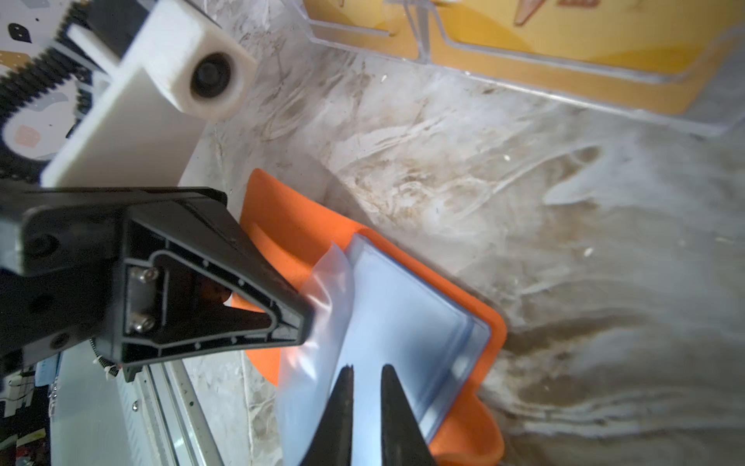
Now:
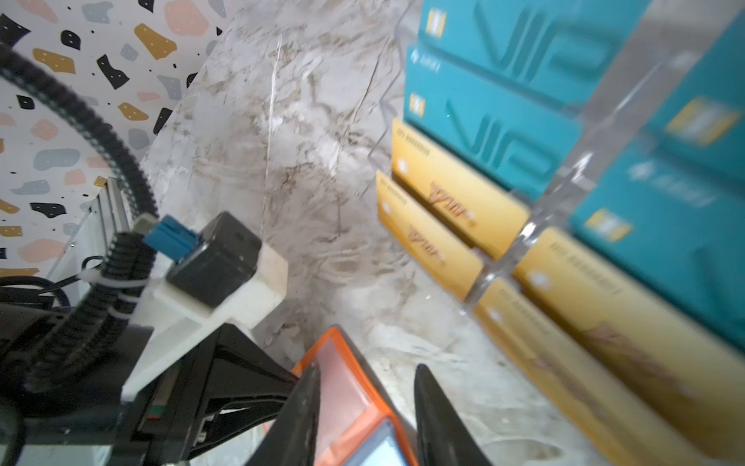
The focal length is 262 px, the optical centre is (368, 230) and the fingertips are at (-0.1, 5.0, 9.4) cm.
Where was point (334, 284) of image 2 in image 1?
[286, 136]
